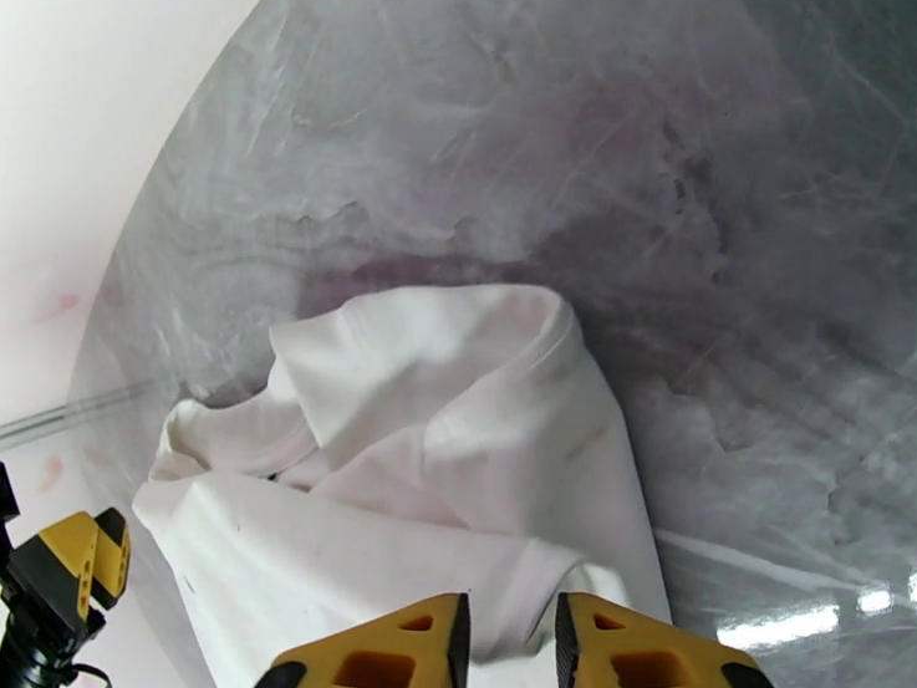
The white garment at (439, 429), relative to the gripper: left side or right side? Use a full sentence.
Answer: To center on the white garment, the arm must translate left.
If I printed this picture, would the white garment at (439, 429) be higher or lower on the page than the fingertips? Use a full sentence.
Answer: The white garment at (439, 429) is higher in the picture.
